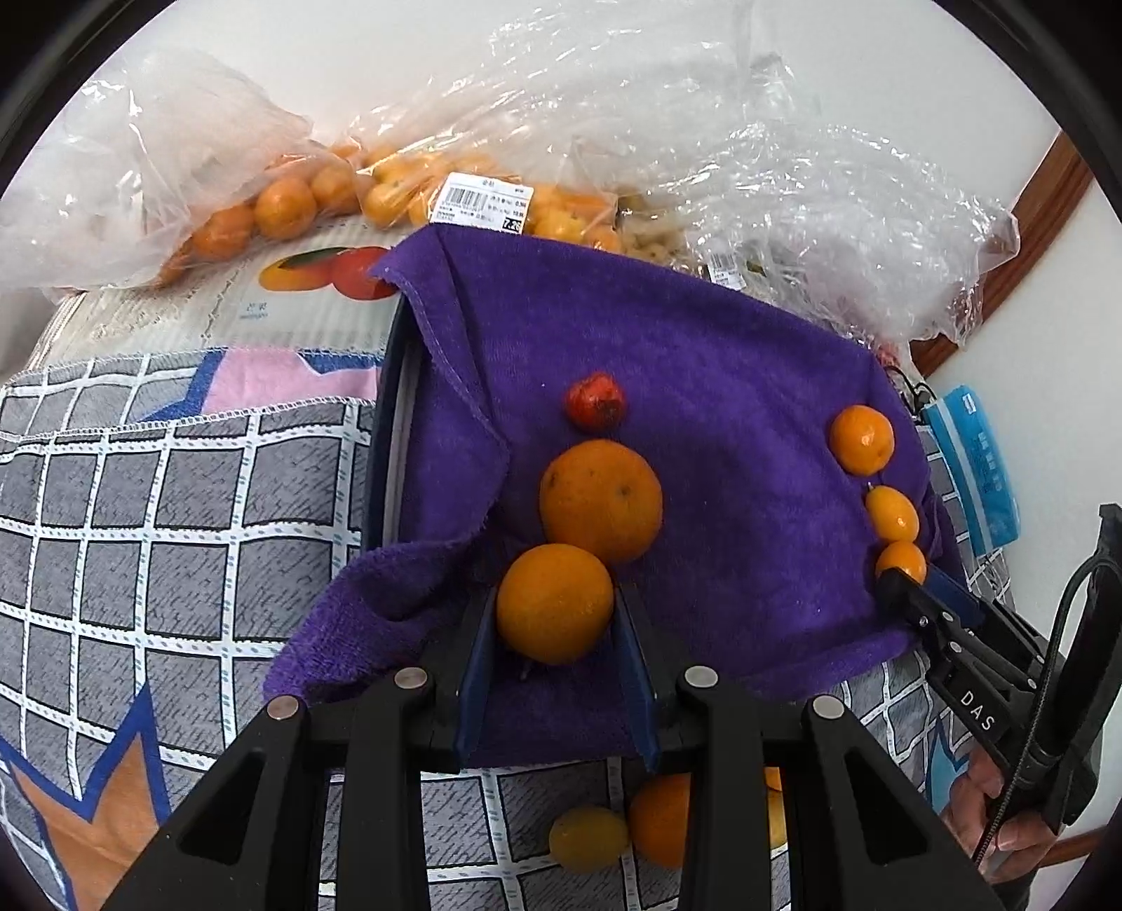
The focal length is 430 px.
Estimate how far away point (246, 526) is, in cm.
11.8
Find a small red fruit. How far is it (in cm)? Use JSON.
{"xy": [594, 403], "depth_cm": 16.0}
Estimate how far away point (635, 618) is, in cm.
9.6
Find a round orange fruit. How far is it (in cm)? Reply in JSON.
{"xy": [555, 602], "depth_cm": 10.3}
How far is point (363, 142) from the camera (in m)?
0.190
